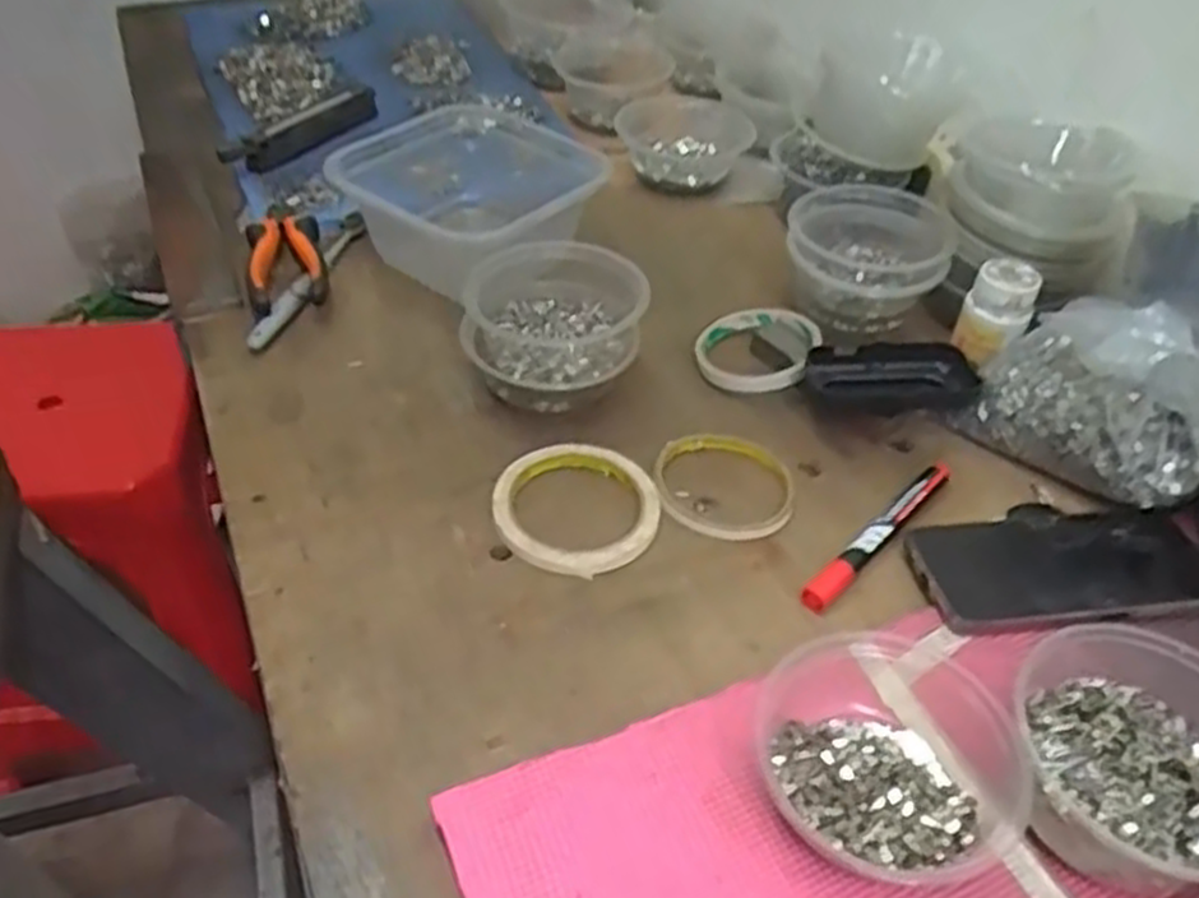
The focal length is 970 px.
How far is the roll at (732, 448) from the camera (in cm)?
60.0
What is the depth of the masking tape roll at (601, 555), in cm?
58.0
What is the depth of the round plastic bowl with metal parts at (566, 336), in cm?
63.9
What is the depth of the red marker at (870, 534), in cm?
57.0
